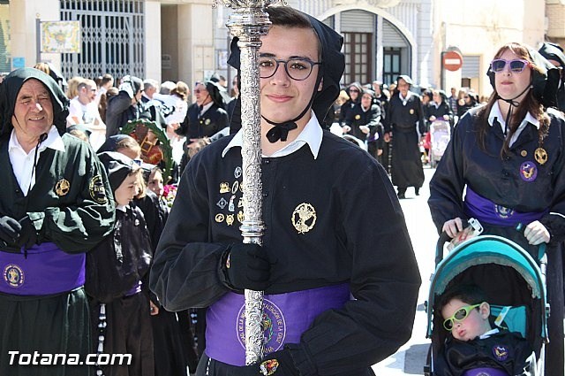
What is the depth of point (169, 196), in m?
7.602
